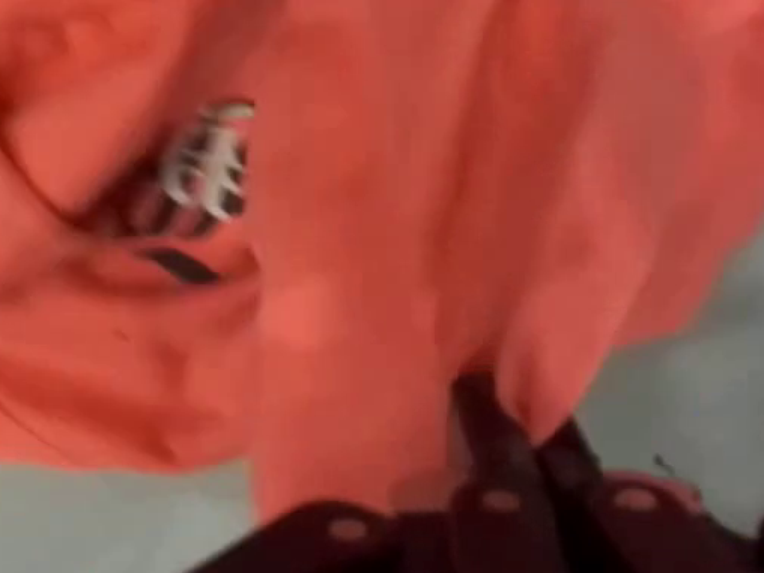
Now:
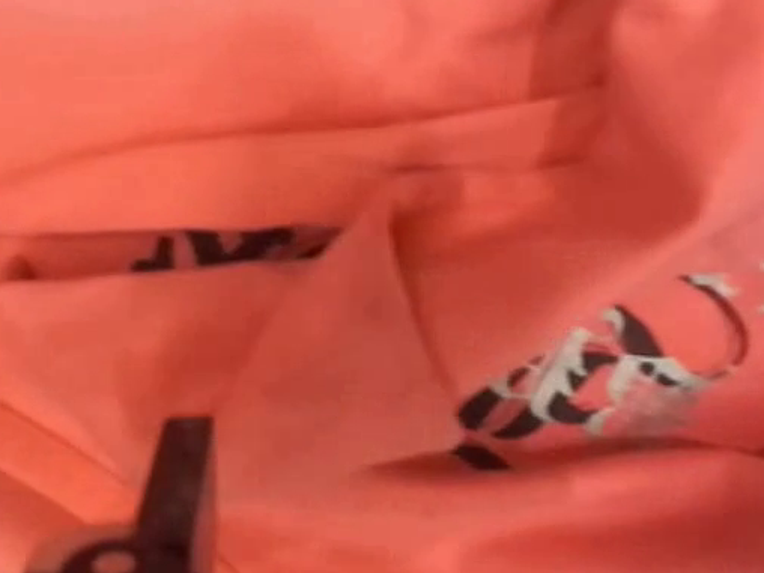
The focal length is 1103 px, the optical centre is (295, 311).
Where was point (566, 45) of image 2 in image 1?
out of view
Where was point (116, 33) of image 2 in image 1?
out of view
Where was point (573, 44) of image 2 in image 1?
out of view
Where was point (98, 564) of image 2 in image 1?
on the gripper
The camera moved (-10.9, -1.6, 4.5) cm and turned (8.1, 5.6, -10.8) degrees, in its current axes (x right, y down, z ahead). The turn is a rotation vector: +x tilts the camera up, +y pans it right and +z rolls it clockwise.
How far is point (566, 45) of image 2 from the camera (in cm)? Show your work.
Match in image 1: out of view, so can't triangulate
Depth by eye ≈ 21.8 cm
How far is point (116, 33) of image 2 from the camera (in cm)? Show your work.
Match in image 1: out of view, so can't triangulate
Depth by eye ≈ 22.0 cm
